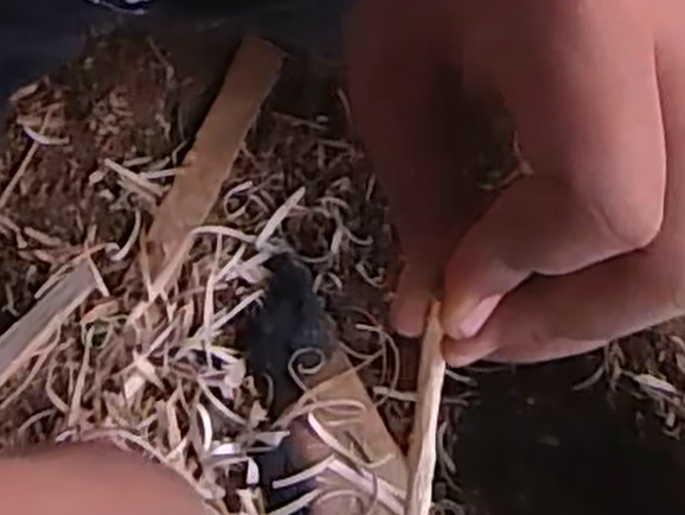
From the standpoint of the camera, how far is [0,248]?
420 mm

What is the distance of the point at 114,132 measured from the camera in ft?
1.439

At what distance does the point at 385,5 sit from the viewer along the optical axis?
0.233 meters

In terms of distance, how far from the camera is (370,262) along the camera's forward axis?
0.438m

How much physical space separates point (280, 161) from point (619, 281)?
277mm

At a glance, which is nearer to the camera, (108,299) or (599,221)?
(599,221)

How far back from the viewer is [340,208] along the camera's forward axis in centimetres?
43.9

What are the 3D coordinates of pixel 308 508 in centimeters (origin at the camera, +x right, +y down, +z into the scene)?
(-1.4, 10.3, 39.8)

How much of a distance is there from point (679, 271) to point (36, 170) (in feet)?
1.065

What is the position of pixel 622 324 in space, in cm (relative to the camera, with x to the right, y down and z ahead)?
(5.5, 1.3, 18.9)

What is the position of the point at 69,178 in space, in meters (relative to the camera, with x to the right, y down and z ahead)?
(-0.127, -0.037, 0.431)

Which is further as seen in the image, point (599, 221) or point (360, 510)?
point (360, 510)

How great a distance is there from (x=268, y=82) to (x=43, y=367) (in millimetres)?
167

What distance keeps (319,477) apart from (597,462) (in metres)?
0.139

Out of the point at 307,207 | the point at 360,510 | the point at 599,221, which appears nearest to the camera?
the point at 599,221

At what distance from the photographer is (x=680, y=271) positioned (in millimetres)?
181

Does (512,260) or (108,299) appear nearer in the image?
(512,260)

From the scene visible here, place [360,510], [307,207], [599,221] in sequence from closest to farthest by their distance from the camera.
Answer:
[599,221], [360,510], [307,207]

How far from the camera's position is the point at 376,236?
44.0 centimetres

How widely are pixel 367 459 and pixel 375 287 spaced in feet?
0.257

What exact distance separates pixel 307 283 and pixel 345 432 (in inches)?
2.65

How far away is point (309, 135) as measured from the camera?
0.448 m

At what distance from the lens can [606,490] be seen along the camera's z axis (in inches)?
17.75
